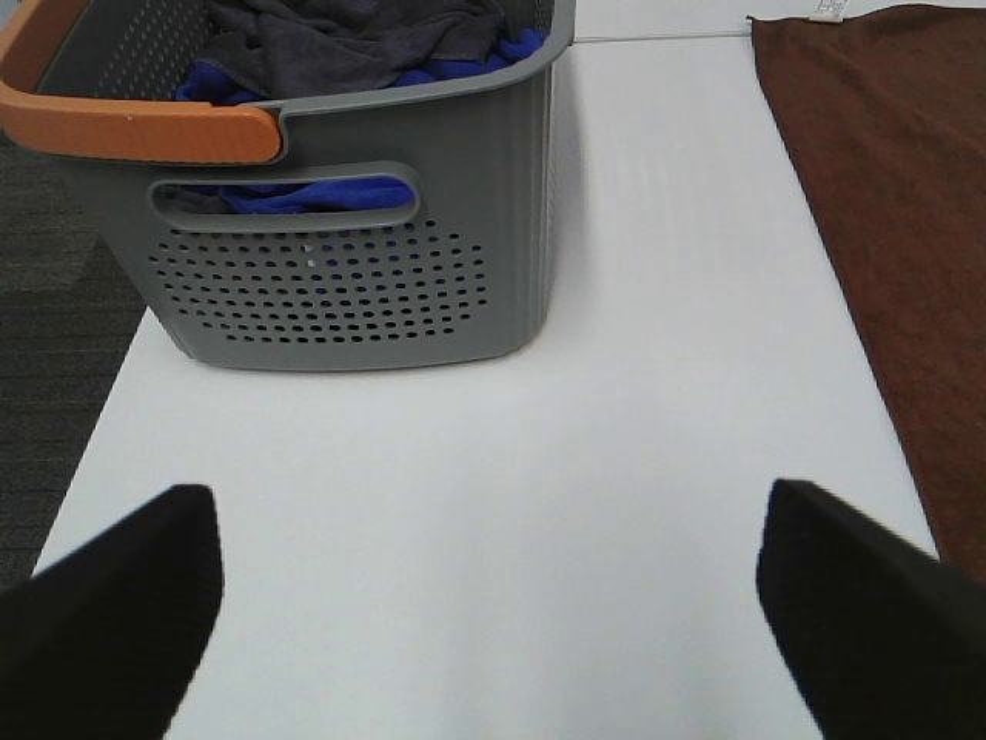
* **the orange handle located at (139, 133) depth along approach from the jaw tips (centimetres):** 22
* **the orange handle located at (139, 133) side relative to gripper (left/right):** left
